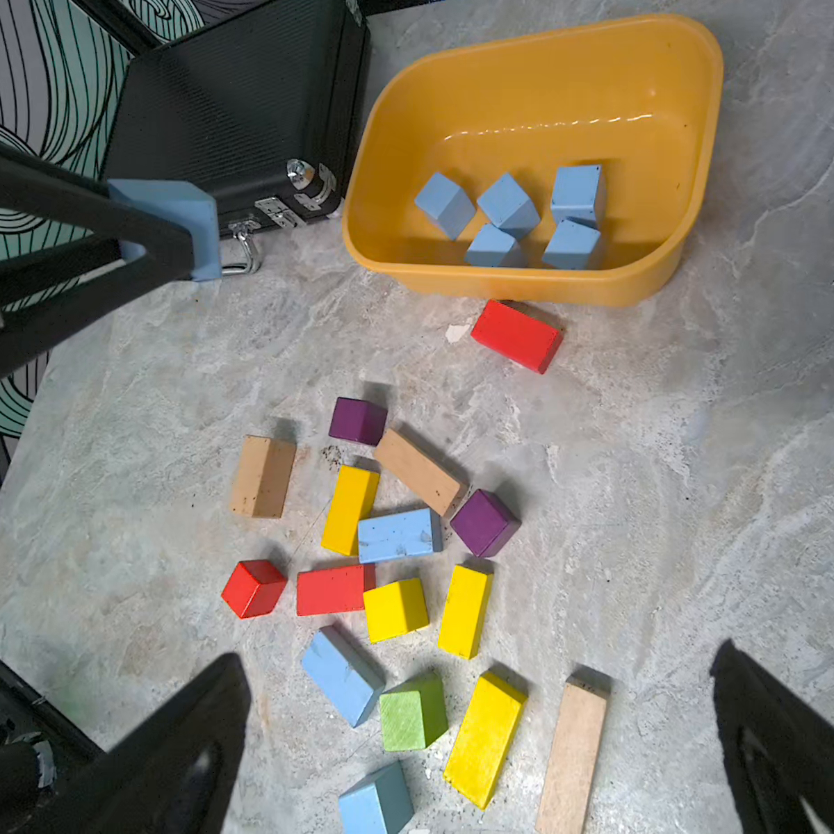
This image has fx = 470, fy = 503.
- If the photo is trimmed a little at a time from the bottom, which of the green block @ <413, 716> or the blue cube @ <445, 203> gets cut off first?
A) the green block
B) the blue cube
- A)
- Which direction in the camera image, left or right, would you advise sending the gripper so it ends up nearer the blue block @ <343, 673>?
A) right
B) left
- B)
